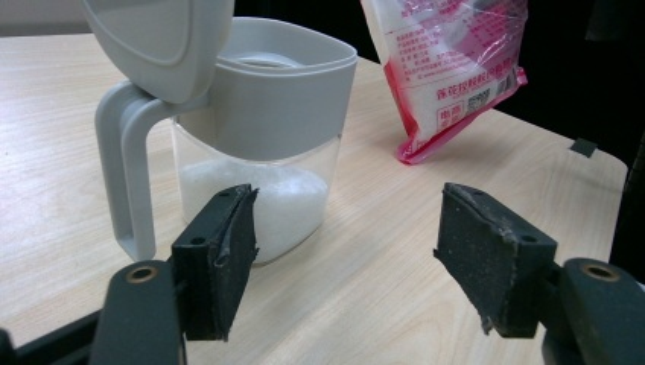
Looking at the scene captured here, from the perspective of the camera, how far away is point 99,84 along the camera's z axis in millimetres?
321

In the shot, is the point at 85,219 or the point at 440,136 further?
the point at 440,136

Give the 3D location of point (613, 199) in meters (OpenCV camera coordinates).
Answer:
(0.264, 0.015, 0.297)

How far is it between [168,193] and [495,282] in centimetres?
19.3

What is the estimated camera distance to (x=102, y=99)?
0.113 m

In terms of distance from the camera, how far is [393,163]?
28.5cm

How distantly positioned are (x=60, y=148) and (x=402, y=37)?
260 mm

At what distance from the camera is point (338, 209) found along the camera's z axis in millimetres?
224

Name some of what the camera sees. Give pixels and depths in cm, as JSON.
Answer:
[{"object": "canister", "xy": [260, 152], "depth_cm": 13.2}]

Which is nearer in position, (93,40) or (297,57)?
(297,57)

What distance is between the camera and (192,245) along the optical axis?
6.8 centimetres

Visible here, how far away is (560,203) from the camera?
0.910ft

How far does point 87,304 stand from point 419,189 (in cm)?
21.9

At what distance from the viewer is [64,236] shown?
0.562 feet

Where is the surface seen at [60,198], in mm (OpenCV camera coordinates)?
(-154, 9, 192)

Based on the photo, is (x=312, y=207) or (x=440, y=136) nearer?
(x=312, y=207)

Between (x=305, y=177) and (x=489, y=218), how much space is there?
0.303ft

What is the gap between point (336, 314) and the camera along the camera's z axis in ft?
0.524
